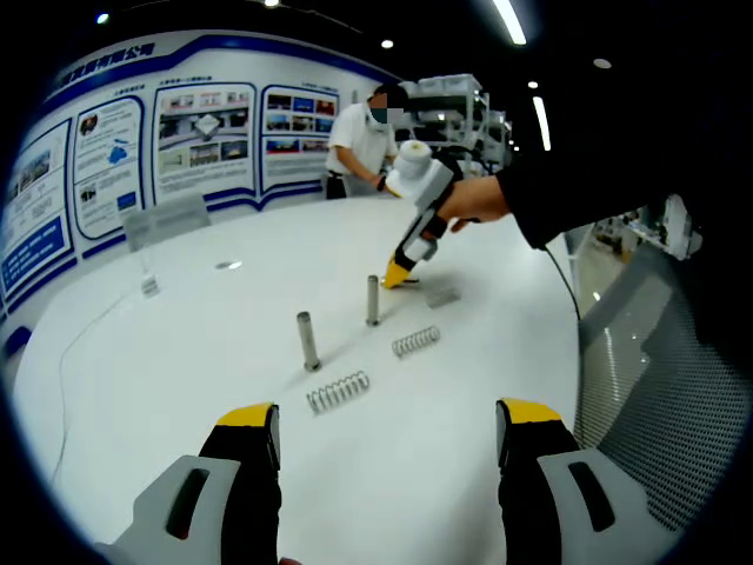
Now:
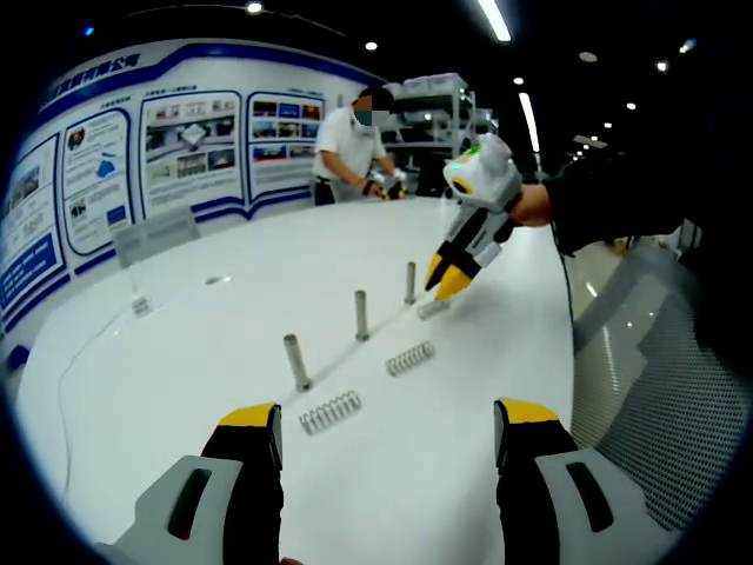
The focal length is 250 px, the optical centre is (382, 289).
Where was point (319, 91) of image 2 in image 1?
[334, 86]
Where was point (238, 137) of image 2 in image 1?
[251, 129]
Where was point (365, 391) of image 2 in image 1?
[373, 373]
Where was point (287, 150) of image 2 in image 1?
[300, 143]
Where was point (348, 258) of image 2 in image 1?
[359, 248]
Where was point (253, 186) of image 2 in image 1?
[265, 178]
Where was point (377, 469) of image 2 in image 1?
[382, 449]
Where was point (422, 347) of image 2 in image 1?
[429, 332]
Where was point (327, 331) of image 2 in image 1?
[337, 315]
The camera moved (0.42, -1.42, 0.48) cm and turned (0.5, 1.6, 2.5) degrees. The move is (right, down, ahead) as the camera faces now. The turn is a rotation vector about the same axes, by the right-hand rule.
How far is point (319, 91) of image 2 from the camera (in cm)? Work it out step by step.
Match in image 1: (334, 86)
Lens distortion: too large to triangulate
Depth by eye ≈ 202.5 cm
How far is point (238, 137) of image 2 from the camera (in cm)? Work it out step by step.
Match in image 1: (251, 129)
Lens distortion: too large to triangulate
Depth by eye ≈ 160.3 cm
